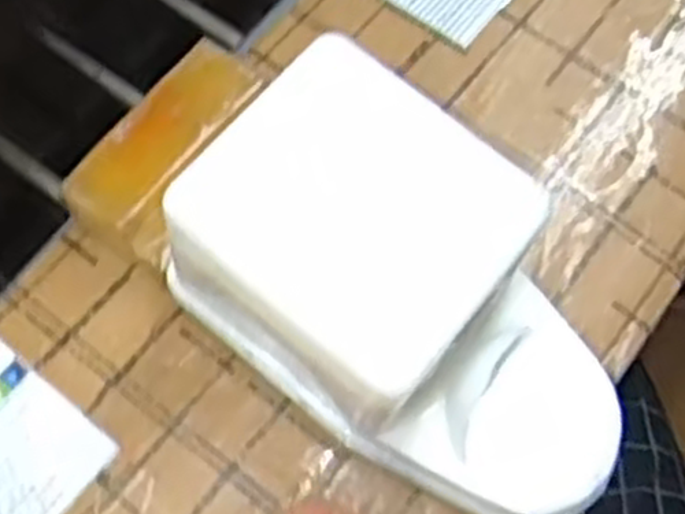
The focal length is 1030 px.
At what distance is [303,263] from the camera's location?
0.35 m

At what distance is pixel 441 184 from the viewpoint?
0.37m

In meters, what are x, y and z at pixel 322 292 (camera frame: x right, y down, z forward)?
(-0.007, 0.011, 0.347)

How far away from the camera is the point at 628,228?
46.9 centimetres

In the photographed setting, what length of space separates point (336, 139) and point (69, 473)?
18.0 centimetres

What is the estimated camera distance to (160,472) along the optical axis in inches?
16.95

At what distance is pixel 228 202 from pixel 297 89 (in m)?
0.05

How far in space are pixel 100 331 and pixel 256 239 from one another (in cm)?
13.3

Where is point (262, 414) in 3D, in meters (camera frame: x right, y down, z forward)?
(-0.033, 0.065, 0.439)

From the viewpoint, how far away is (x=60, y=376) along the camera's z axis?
445 mm

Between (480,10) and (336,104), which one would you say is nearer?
(336,104)

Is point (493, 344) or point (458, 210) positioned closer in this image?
point (458, 210)

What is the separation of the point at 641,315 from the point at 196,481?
20.3 cm

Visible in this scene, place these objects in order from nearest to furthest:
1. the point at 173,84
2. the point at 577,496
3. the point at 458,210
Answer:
the point at 458,210 < the point at 577,496 < the point at 173,84

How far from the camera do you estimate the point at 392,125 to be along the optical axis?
37.2 centimetres

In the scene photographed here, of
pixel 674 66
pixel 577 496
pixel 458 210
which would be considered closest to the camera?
pixel 458 210

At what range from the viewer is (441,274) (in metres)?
0.35

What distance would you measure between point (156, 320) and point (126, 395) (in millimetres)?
34

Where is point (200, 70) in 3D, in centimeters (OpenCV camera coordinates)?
(-6.4, -8.4, 45.8)

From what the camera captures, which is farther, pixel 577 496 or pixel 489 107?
pixel 489 107

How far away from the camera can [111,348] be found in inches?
17.67

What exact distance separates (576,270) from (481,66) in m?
0.11

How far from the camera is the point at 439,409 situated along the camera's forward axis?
16.03 inches
